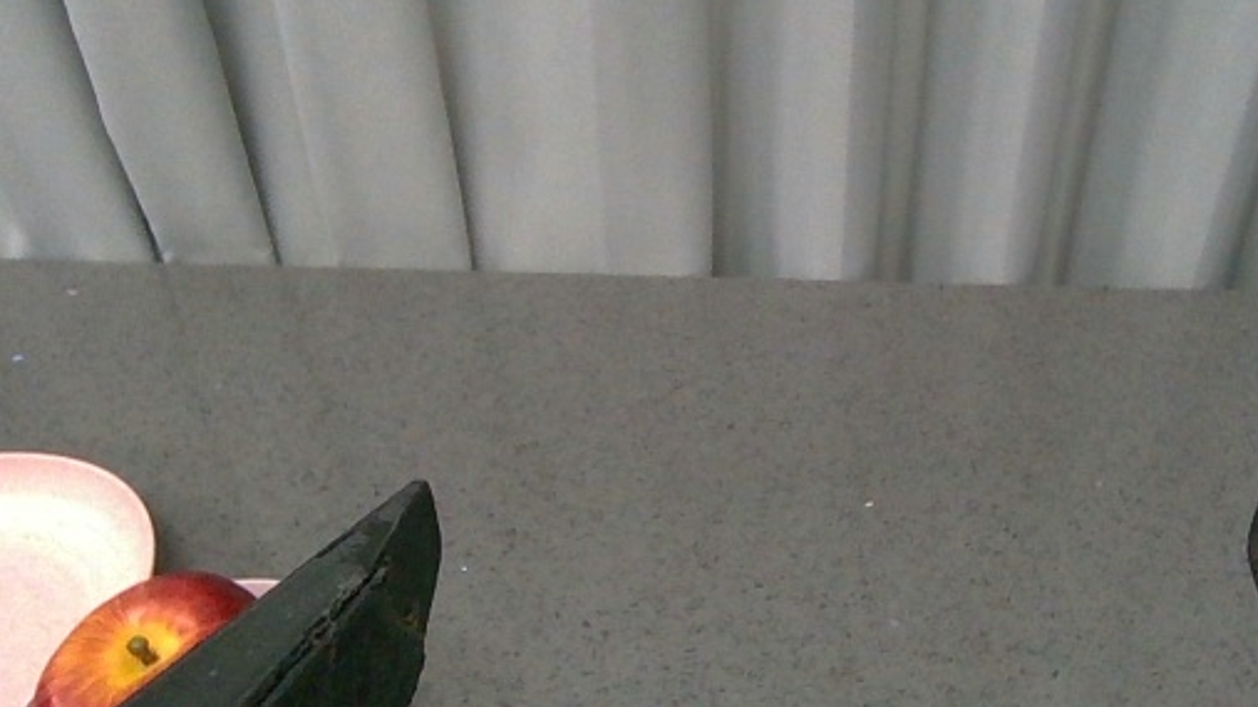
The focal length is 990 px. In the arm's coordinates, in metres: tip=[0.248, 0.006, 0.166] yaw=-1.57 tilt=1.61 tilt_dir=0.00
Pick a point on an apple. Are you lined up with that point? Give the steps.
Apple: at (125, 653)
Spot straight below the gripper: below the image
Gap right in the image ≈ -0.203 m
Gap up in the image ≈ 0.135 m
Image right, in the arm's axes = (cos(yaw), sin(yaw)) = (cos(-1.57), sin(-1.57)) = (0.001, -1.000)
Image up, in the arm's axes = (-sin(yaw), cos(yaw)) = (1.000, 0.001)
Move = gap right * image right + gap up * image up = -0.203 * (0.001, -1.000) + 0.135 * (1.000, 0.001) = (0.135, 0.203) m
New position = tip + move = (0.248, 0.006) + (0.135, 0.203) = (0.383, 0.209) m
Distance to move = sqrt(0.135^2 + 0.203^2) = 0.244 m
Lined up (within 0.02 m)? 0.244 >= 0.02, so no
